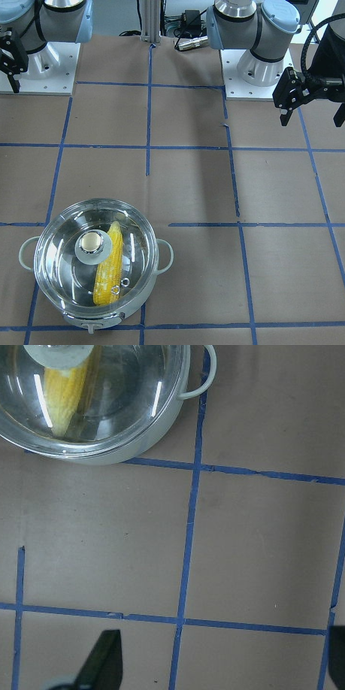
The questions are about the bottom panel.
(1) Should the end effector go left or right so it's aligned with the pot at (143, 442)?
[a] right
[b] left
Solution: [b] left
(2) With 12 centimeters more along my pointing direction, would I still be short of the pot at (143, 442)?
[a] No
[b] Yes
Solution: [b] Yes
